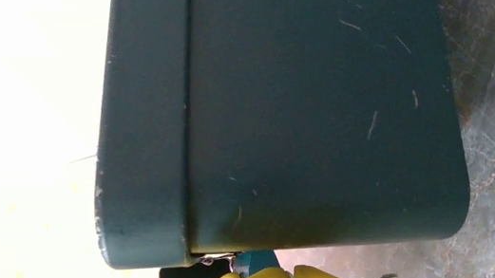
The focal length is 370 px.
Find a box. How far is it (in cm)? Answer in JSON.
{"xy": [309, 82], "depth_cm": 7.9}
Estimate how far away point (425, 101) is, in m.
0.08
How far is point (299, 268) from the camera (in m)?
0.09
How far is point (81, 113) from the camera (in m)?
0.69
